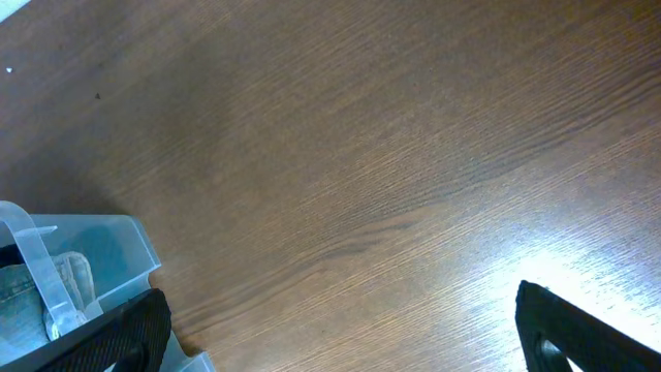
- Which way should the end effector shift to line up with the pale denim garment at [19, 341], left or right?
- left
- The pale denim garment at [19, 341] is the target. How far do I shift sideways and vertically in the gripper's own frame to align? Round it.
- left 23 cm, down 14 cm
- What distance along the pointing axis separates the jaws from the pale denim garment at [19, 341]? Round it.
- 10 cm
